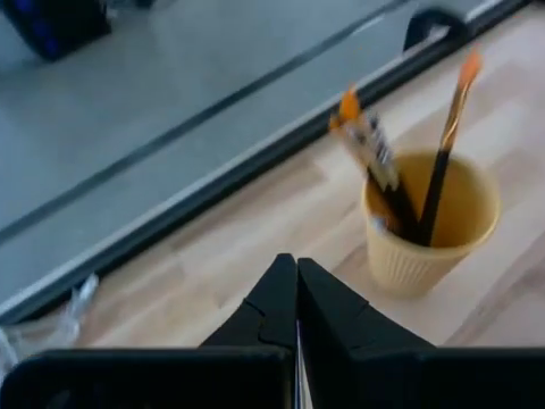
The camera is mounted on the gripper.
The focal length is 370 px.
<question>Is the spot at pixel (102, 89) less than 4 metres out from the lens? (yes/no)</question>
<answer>yes</answer>
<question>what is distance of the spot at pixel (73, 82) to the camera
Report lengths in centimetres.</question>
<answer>210.8</answer>
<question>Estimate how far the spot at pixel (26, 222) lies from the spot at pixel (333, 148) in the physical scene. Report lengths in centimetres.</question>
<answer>162.2</answer>
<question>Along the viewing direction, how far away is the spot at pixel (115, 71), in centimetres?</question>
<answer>211.3</answer>
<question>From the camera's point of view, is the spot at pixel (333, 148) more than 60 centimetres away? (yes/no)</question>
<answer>no</answer>
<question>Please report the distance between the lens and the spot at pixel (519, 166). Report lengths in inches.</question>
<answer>14.2</answer>
